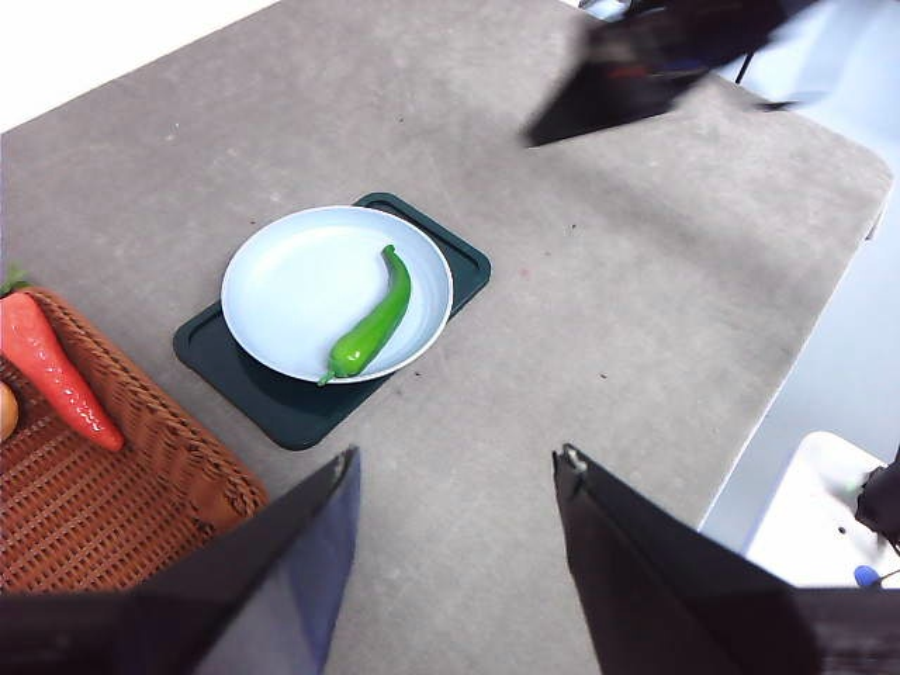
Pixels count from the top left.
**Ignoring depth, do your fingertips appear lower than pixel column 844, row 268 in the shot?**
Yes.

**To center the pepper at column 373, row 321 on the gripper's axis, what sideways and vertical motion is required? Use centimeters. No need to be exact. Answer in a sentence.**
The in-plane displacement from the gripper axis to the pepper at column 373, row 321 amounts to 8 cm left and 11 cm down.

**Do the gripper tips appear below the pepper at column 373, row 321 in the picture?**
Yes.

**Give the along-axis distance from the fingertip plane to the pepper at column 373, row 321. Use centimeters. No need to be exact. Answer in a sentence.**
The approach-axis offset between the TCP and the pepper at column 373, row 321 is 41 cm.

